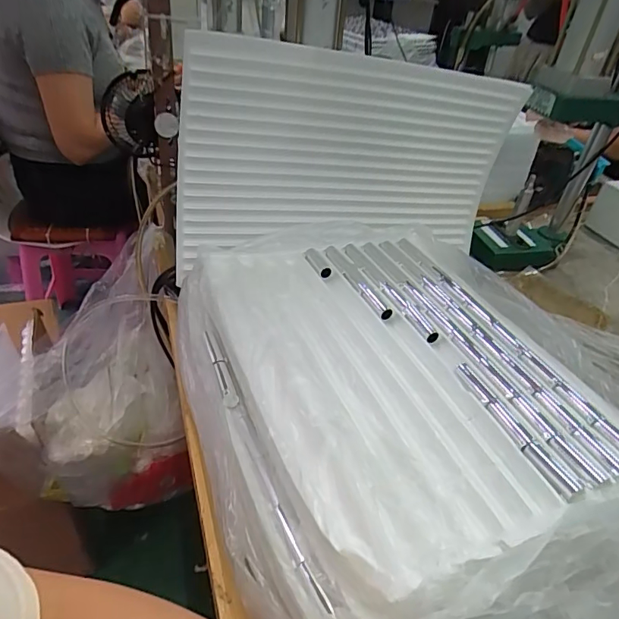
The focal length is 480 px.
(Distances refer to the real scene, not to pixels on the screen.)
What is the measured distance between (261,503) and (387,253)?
37.8cm

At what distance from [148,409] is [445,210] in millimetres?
632

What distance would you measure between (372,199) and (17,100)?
2.944 ft

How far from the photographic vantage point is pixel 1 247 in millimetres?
1611

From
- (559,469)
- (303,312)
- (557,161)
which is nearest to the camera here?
(559,469)

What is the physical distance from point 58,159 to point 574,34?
1084mm

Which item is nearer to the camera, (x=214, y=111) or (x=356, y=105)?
(x=214, y=111)

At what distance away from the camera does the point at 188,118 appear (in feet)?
1.881

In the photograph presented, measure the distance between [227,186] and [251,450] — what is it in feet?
1.219

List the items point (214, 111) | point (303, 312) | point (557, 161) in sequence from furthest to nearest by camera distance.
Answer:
point (557, 161), point (214, 111), point (303, 312)

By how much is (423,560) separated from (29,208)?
1427 millimetres

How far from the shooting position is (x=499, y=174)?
3.065ft

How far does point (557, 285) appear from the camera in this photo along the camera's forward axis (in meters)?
0.843

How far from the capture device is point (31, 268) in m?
1.648

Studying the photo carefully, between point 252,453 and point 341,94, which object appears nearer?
point 252,453

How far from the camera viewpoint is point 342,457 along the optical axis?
1.168 feet

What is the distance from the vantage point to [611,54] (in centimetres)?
68.1

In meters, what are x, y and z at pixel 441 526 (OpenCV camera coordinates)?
(0.091, 0.148, 0.327)

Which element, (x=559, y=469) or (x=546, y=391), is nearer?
(x=559, y=469)

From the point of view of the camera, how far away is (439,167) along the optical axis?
74.6 cm

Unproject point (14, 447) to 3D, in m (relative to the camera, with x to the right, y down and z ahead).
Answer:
(-0.448, 0.211, 0.725)

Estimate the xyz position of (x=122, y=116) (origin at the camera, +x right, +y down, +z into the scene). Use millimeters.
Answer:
(-291, -301, 743)

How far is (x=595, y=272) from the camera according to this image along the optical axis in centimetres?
88.7
